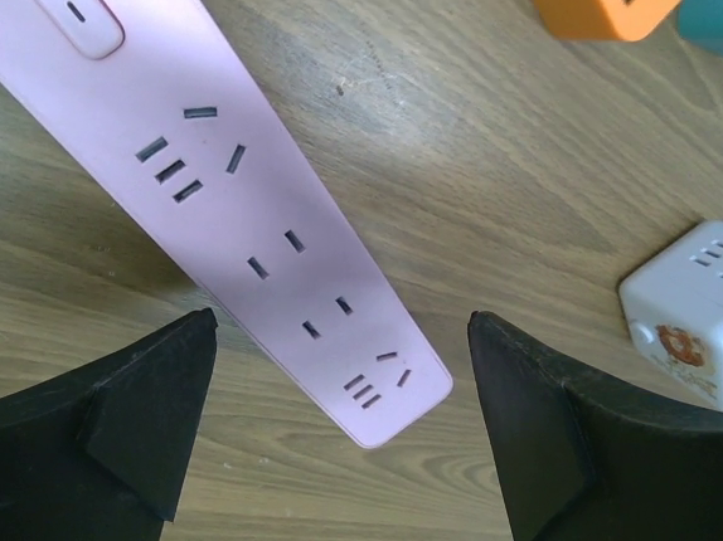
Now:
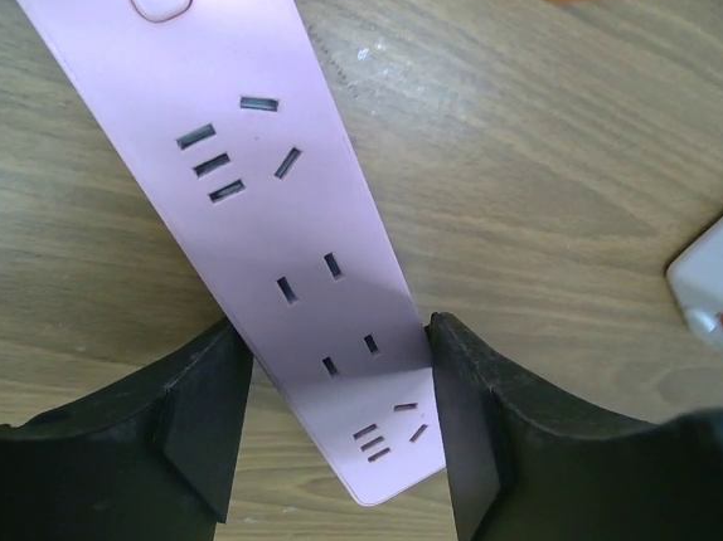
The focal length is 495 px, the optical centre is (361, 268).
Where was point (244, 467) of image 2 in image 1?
[231, 412]
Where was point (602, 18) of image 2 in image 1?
[594, 59]
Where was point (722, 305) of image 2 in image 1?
[662, 318]
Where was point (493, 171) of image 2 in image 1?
[489, 173]
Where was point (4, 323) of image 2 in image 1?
[48, 239]
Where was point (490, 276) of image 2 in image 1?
[473, 266]
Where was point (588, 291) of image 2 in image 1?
[553, 294]
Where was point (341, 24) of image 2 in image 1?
[387, 26]
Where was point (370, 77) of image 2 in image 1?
[403, 74]
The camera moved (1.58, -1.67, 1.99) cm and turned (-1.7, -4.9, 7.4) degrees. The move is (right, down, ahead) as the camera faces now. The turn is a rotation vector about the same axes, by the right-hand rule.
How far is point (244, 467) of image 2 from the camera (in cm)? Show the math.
Match in image 1: (231, 412)
Lens distortion: small
Corrected for the turn = (231, 412) rotated by (1.7, 4.9, -7.4) degrees = (294, 406)
Parallax in y = 406 − 467 = -61 px
Pixels from centre = 406 − 268 = 138 px
Depth = (focal length × move down − pixels from centre × move ahead) ÷ parallax = (495 × (-1.67) − 138 × 1.99) ÷ (-61) = (-826.65 − 274.62) ÷ (-61) = -1101.27 ÷ (-61) = 18.1 cm
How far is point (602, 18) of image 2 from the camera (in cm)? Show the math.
Match in image 1: (594, 59)
Lens distortion: small
Corrected for the turn = (594, 59) rotated by (1.7, 4.9, -7.4) degrees = (620, -1)
Parallax in y = -1 − 18 = -19 px
Pixels from centre = -1 − 268 = -269 px
Depth = (focal length × move down − pixels from centre × move ahead) ÷ parallax = (495 × (-1.67) − (-269) × 1.99) ÷ (-19) = (-826.65 − (-535.31)) ÷ (-19) = -291.34 ÷ (-19) = 15.3 cm
